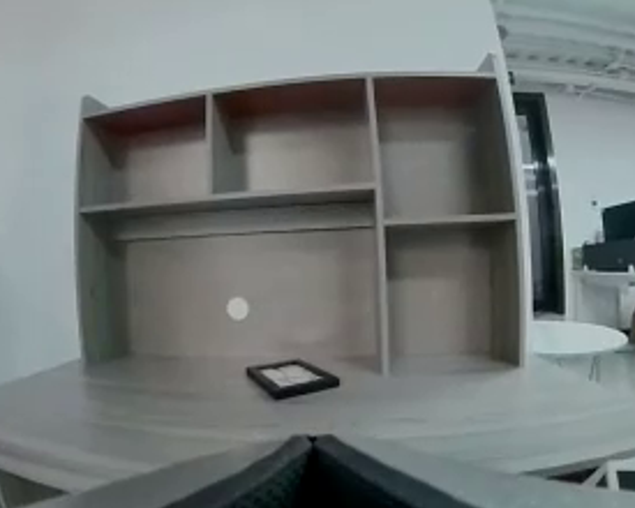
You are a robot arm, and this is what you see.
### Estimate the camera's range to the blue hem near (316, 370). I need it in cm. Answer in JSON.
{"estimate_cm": null}

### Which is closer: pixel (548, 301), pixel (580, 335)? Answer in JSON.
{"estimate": "pixel (580, 335)"}

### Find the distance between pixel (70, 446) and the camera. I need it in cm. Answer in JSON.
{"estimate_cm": 32.5}

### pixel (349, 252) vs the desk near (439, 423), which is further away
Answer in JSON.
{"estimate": "pixel (349, 252)"}

